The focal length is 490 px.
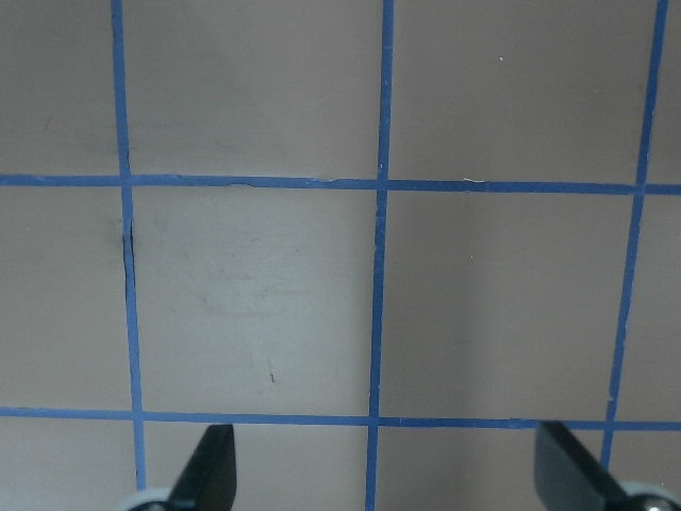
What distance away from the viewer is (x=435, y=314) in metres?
0.48

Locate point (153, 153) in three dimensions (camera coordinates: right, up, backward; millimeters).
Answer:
(-179, 94, -459)

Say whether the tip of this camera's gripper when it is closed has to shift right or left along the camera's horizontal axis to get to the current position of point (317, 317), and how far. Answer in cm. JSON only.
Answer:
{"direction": "left", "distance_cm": 3.9}

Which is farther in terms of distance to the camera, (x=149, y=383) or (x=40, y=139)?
(x=149, y=383)

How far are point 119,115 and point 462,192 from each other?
326 millimetres

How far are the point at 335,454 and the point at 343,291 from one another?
173 mm

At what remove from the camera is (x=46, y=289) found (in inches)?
18.96

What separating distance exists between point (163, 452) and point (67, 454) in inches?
3.98

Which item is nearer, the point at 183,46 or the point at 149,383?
the point at 183,46

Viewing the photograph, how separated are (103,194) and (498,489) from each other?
0.50 m

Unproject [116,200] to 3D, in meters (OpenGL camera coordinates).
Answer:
(-0.217, 0.051, -0.467)

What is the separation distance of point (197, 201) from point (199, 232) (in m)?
0.03

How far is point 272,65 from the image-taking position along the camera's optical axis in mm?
445

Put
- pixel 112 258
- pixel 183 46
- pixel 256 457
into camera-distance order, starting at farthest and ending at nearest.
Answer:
pixel 256 457
pixel 112 258
pixel 183 46

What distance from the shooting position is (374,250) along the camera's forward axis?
0.47 m

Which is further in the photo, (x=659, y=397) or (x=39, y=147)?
(x=659, y=397)

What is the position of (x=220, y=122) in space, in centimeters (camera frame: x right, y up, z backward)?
(-11.5, 12.1, -45.4)

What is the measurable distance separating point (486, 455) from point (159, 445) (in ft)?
1.11

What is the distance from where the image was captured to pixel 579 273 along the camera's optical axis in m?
0.47

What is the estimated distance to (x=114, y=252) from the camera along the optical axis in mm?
475

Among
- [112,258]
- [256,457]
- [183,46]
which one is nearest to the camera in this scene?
[183,46]

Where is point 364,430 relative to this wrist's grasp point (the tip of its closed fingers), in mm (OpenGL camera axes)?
(8, -122, -344)

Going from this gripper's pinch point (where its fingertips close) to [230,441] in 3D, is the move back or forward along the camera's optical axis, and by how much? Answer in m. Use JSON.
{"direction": "back", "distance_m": 0.019}

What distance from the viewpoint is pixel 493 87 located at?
447 mm

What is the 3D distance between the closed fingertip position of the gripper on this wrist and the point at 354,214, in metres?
0.32

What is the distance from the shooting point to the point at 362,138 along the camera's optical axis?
1.495 feet

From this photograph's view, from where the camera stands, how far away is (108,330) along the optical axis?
488 millimetres
